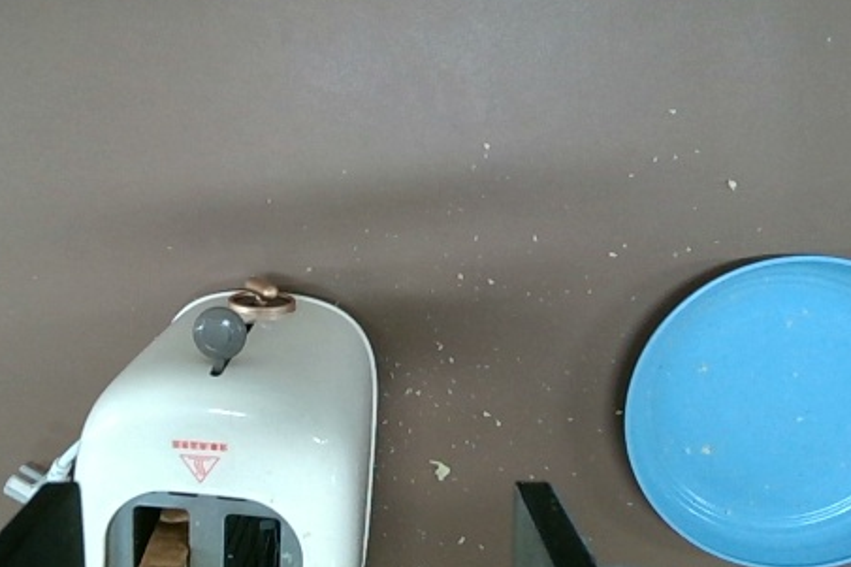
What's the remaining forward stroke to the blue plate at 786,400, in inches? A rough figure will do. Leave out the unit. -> 11
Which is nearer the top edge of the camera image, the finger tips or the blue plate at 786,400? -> the blue plate at 786,400
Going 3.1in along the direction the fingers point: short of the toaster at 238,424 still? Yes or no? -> yes
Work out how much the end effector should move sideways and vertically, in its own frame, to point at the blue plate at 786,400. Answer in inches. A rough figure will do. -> right by 11; down by 3
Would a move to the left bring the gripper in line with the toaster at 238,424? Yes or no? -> yes
